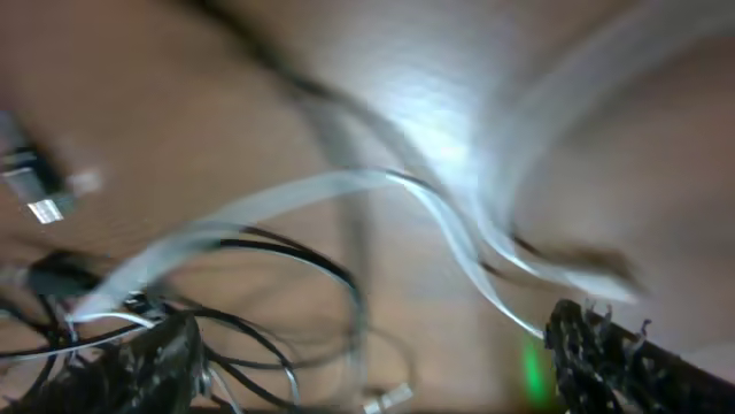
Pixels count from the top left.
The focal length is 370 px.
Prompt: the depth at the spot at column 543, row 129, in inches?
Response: 4.2 inches

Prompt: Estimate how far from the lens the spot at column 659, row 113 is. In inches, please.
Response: 3.8 inches

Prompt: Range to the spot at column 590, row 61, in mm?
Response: 91 millimeters

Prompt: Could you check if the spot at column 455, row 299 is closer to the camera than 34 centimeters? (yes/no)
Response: Yes

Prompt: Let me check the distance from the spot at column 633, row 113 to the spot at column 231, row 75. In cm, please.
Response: 11.3 centimeters

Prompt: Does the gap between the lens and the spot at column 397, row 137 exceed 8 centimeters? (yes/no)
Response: Yes

